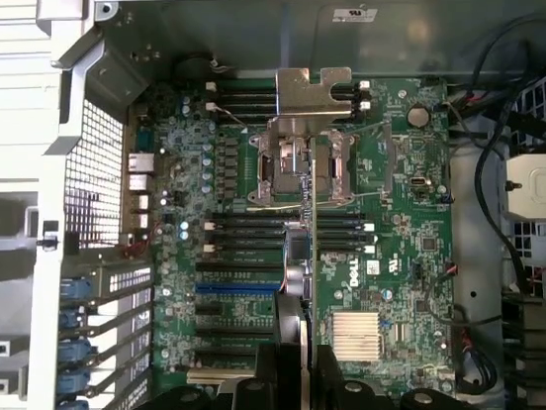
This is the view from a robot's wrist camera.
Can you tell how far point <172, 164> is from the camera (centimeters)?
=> 38.6 cm from the camera.
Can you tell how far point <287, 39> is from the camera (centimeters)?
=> 31.7 cm from the camera.
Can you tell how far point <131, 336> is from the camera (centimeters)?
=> 32.5 cm from the camera.
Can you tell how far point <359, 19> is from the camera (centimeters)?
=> 28.3 cm from the camera.
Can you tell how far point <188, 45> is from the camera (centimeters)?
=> 32.8 cm from the camera.
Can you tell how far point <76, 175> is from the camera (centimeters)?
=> 25.7 cm from the camera.
